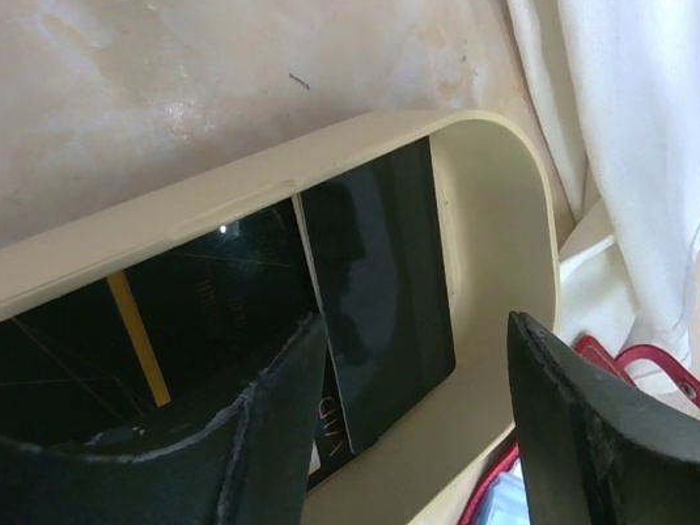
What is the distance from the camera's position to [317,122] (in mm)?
160

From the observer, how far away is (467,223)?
189mm

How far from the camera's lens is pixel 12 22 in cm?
11.6

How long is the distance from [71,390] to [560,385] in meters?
0.098

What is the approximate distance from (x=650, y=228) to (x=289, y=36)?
0.167 metres

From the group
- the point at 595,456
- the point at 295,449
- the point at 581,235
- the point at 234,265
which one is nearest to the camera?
the point at 595,456

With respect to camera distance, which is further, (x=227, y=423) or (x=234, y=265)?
(x=234, y=265)

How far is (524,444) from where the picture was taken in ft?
0.390

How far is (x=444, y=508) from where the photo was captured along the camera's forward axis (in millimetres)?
234

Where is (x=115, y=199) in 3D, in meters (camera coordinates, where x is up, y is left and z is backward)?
(0.014, 0.052, -0.134)

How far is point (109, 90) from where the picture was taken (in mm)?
129

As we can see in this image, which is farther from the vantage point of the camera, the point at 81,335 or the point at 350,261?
the point at 350,261

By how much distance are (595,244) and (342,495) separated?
14.0cm

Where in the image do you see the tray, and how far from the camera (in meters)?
(497, 214), 0.177 meters

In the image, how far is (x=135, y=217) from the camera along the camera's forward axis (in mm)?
108

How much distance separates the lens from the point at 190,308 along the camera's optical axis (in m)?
0.134

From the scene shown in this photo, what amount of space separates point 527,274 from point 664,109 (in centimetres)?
11.5

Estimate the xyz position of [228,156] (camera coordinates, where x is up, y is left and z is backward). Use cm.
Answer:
(2.7, 3.0, -14.7)
